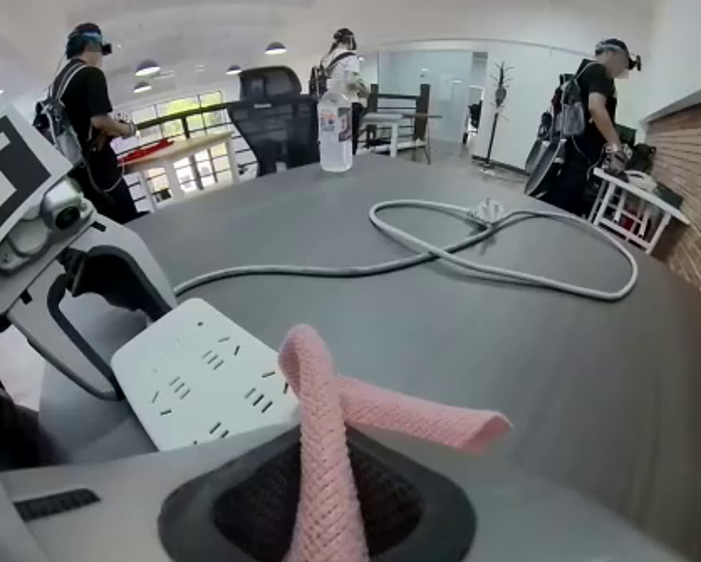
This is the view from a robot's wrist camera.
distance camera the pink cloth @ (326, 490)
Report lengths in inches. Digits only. 2.5
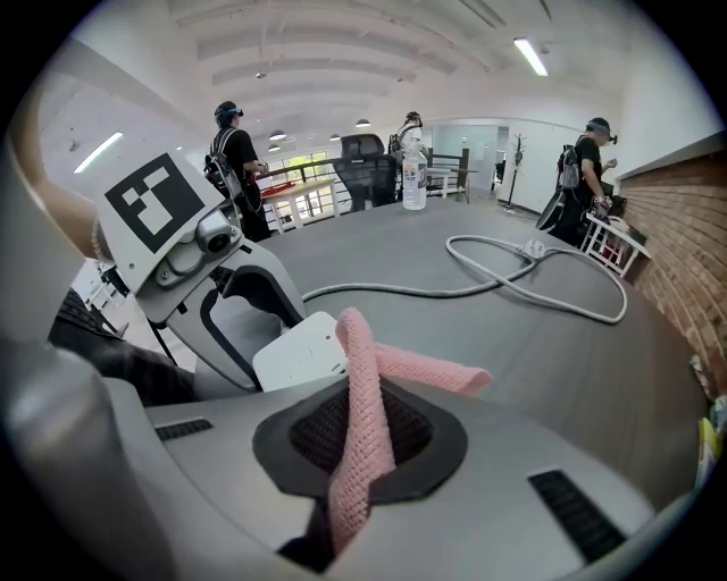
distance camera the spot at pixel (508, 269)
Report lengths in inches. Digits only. 9.4
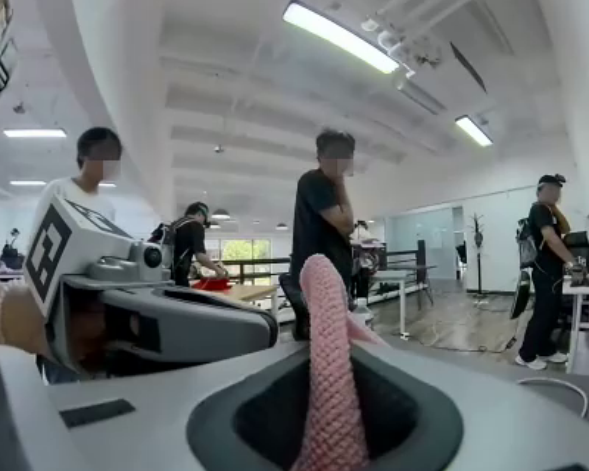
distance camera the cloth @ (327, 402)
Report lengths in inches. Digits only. 2.8
